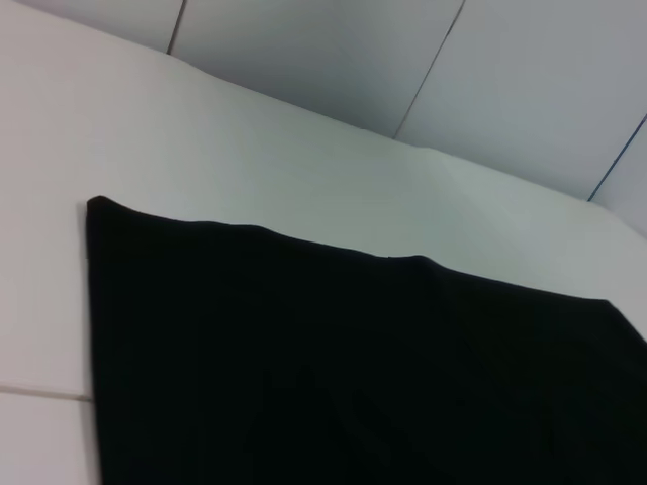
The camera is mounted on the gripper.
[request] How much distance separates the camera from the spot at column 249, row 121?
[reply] Approx. 68.2 cm.
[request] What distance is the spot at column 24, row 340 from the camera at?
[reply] Approx. 28.2 cm.
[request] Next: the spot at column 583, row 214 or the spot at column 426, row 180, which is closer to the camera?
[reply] The spot at column 426, row 180.
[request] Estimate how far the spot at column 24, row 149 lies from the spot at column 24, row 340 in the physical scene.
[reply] Approx. 19.5 cm.
